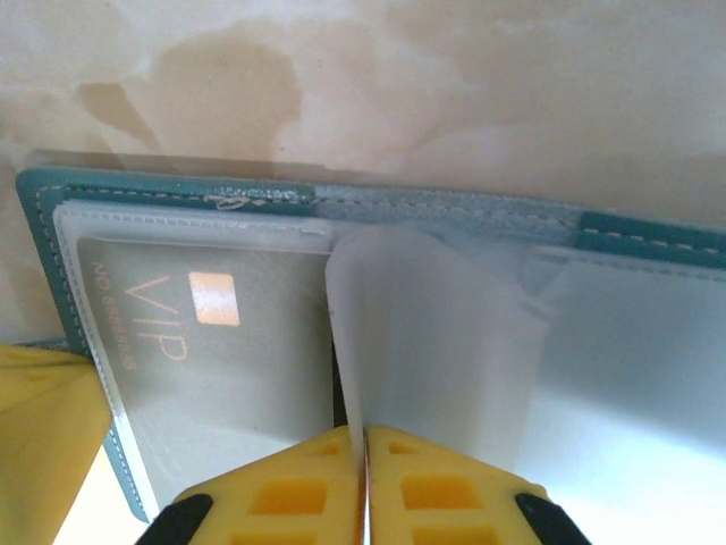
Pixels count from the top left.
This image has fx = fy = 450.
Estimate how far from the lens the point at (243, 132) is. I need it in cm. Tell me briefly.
7.5 cm, roughly.
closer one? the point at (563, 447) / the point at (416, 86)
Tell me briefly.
The point at (416, 86).
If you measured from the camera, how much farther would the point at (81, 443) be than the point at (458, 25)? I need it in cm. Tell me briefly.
It's 2.7 cm deeper.
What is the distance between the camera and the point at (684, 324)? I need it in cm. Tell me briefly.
Roughly 7.6 cm from the viewpoint.
